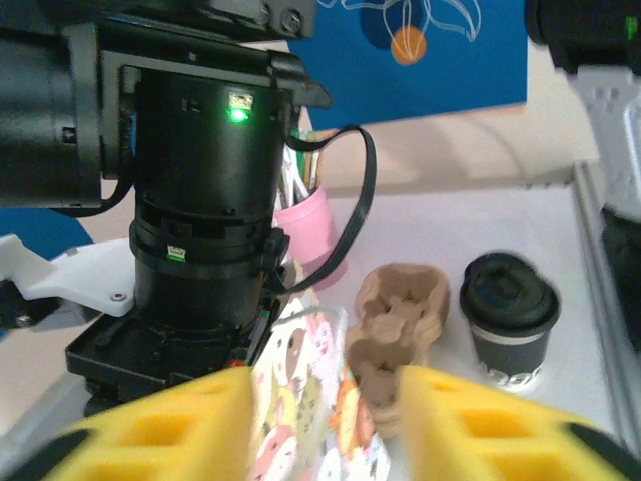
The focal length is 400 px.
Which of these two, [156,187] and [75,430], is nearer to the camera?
[75,430]

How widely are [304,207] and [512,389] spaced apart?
336 mm

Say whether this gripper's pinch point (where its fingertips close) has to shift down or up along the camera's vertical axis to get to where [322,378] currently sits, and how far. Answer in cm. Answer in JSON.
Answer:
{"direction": "down", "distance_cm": 5.5}

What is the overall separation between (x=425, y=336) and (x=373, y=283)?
0.327 feet

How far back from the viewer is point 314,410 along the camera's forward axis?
242 millimetres

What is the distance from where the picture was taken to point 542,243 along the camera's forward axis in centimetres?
57.7

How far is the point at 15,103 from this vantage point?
10.4cm

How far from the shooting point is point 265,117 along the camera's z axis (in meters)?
0.135

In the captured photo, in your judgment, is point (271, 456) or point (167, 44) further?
point (271, 456)

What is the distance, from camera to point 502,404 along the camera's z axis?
71mm

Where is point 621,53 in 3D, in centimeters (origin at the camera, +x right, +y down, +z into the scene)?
(19.3, -12.0, 25.1)

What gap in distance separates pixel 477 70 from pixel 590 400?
537 mm

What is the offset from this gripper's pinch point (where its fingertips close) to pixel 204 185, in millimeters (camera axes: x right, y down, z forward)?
(-42, -54, 43)

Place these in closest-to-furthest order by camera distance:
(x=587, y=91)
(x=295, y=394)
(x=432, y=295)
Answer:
(x=295, y=394) → (x=587, y=91) → (x=432, y=295)

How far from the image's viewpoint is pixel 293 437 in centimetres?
21.6

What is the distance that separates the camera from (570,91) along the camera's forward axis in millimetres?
649

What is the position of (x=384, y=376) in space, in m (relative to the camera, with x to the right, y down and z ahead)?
(0.070, 0.150, 0.433)

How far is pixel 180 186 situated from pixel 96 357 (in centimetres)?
7.5

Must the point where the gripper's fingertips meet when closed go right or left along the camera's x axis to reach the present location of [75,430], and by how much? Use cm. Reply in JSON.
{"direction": "left", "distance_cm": 4.2}

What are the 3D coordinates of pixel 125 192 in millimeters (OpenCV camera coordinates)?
(-72, -17, 144)

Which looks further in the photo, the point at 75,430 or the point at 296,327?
the point at 296,327

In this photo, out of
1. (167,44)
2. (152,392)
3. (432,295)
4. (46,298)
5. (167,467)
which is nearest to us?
(167,467)

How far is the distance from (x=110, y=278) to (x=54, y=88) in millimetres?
100

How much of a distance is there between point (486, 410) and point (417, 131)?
769mm

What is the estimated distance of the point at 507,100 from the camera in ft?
2.260

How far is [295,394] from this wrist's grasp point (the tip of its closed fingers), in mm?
140

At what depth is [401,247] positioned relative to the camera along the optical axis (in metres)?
0.661
